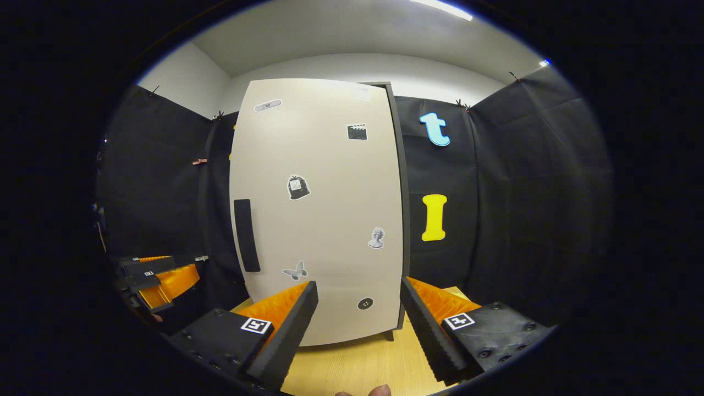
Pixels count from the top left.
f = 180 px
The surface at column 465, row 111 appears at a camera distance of 10.8 inches.
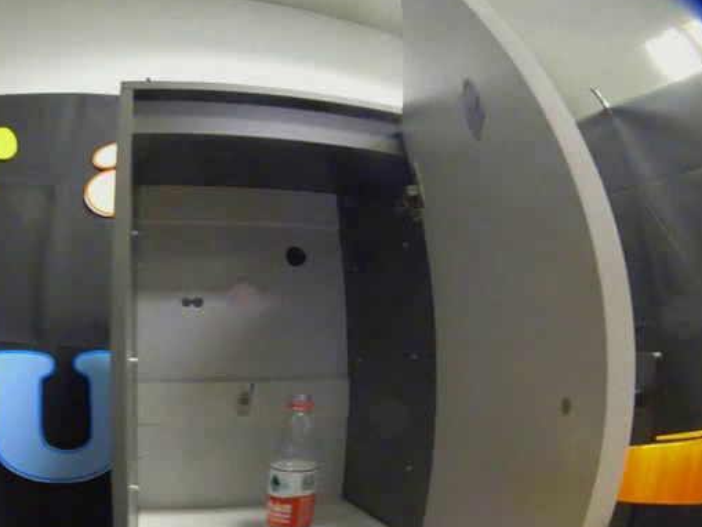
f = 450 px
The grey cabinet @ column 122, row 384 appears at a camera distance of 12.8 inches.
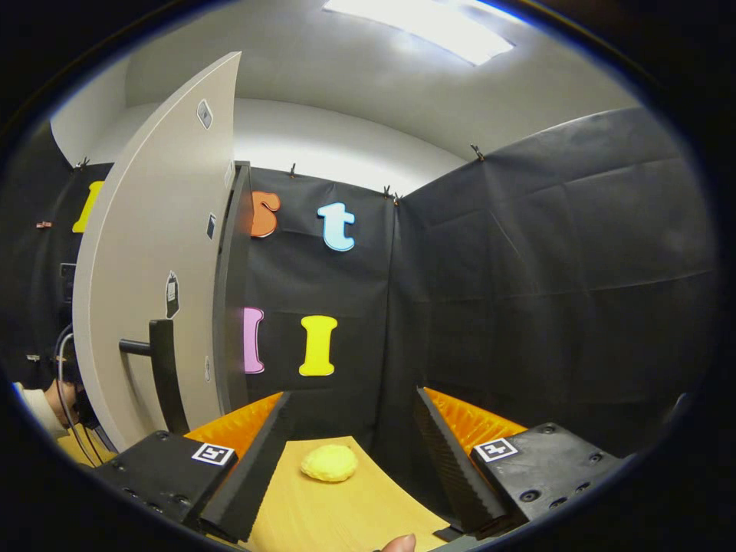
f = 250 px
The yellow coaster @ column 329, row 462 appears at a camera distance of 5.1 inches.
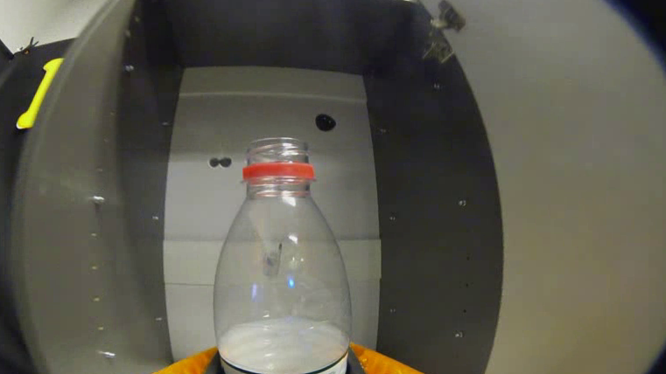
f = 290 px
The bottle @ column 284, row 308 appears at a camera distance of 3.6 inches.
